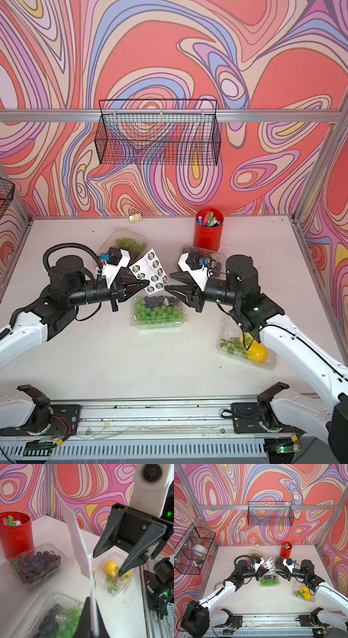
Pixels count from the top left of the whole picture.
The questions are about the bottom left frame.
Operator: Along the approach direction, how far is the round sticker seen at (60, 618) past the fingertips (centimeters)?
Robot: 8.0
Operator: To line the hand up with the round sticker seen at (60, 618), how far left or right, and how far up or down (centimeters)? Use signs: + is right and down.
Robot: [-7.0, +16.6]
